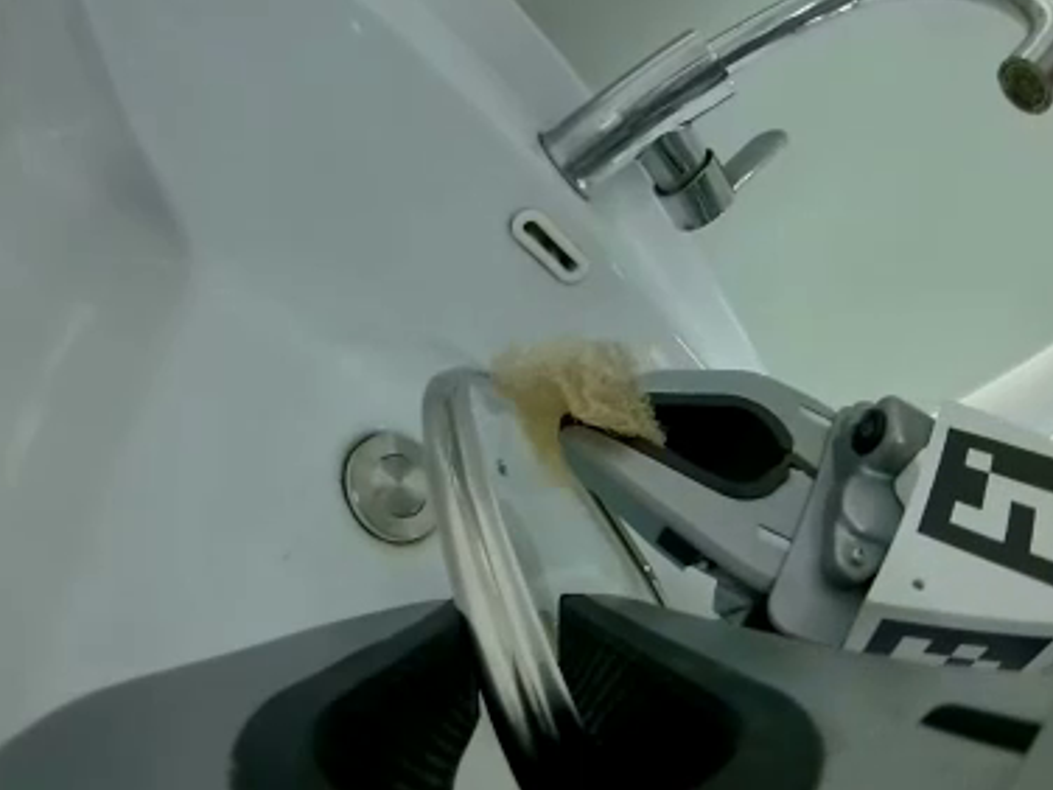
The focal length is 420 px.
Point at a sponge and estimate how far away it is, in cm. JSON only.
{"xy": [586, 379], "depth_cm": 16.4}
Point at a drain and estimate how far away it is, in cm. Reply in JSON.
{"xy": [387, 466], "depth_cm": 22.3}
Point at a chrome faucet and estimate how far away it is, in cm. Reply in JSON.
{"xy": [648, 110], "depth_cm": 20.1}
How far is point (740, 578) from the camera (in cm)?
13.0
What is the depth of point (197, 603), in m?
0.12
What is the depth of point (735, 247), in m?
0.50
